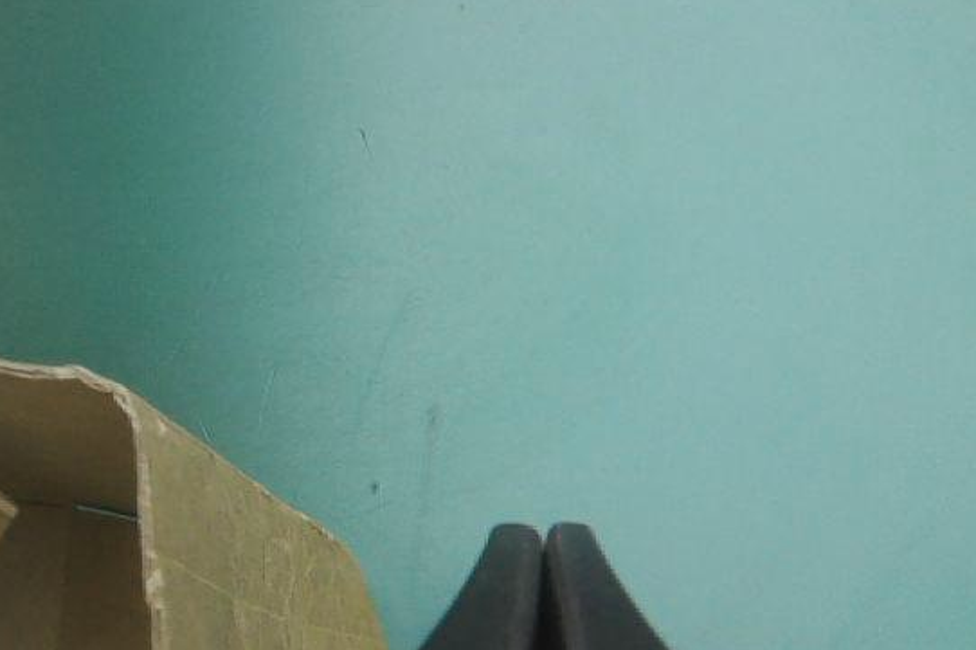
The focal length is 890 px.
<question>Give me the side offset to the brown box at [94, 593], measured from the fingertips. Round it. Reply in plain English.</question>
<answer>Probably 16 cm left.</answer>
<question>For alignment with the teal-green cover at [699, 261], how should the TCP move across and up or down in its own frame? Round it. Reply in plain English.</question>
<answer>It's 8 cm right and 3 cm down in the gripper's frame.</answer>
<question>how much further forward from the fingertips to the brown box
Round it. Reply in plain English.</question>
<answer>Close to 18 cm.</answer>
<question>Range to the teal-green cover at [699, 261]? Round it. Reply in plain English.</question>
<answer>Close to 41 cm.</answer>
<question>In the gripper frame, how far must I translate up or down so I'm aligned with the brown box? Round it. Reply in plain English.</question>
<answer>Moving 13 cm down aligns it.</answer>
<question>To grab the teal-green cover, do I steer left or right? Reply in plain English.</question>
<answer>Right.</answer>
